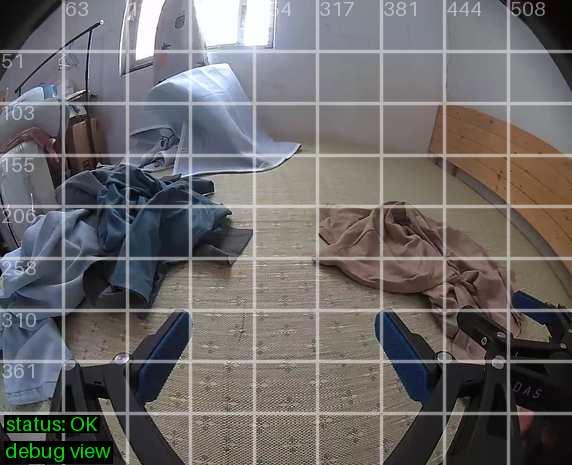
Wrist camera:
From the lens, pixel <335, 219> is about 42.6cm away.
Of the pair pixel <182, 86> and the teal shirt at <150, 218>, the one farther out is pixel <182, 86>.
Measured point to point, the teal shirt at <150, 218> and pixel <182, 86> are 73.3cm apart.
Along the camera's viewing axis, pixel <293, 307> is 27.8cm out.
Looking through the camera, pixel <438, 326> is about 24.8cm away.
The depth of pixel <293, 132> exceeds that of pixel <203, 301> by 83.7cm.
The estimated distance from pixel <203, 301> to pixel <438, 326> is 33.9cm.
